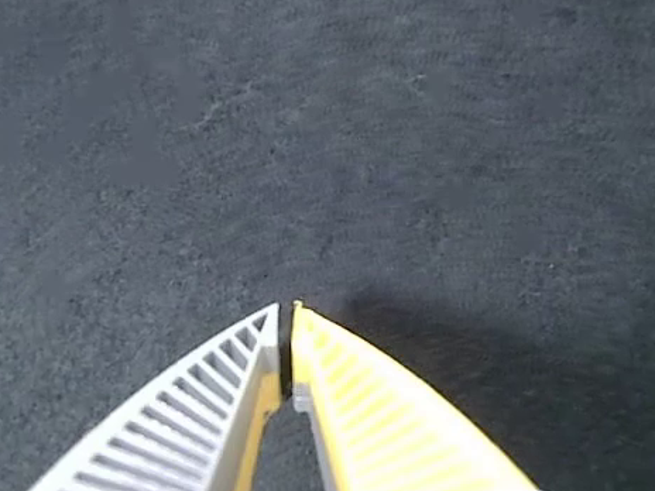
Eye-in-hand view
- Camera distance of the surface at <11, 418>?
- 5.9 in.
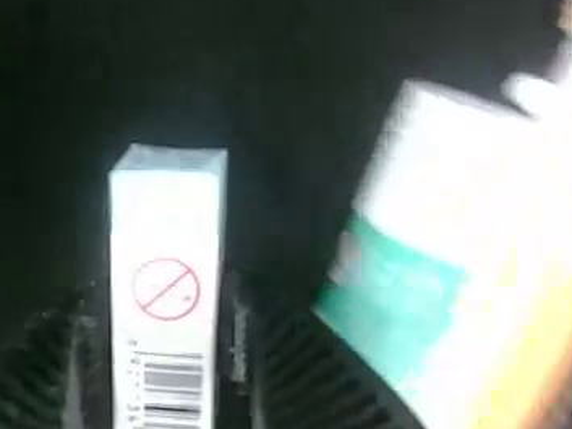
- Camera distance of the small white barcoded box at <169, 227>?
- 4.3 in.
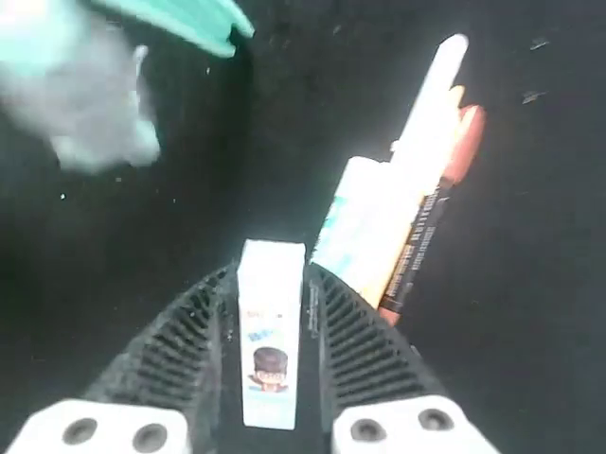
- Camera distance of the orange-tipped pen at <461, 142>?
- 9.1 in.
